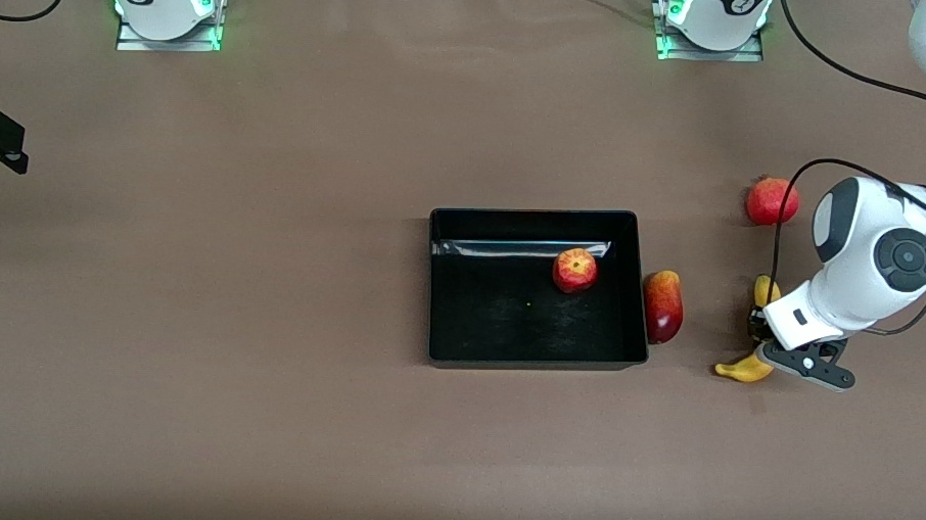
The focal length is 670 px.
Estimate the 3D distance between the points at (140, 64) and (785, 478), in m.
1.31
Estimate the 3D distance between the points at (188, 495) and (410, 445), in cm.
33.9
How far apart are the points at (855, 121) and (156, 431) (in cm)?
131.2
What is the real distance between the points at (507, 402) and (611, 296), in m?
0.25
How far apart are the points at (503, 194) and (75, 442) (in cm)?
79.4
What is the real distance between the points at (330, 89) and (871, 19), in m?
1.04
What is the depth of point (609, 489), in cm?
100.3
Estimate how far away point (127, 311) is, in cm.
109.1
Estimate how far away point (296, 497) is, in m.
1.00
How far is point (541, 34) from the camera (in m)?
1.26
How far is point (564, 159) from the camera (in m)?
1.19
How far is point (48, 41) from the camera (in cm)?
126.8
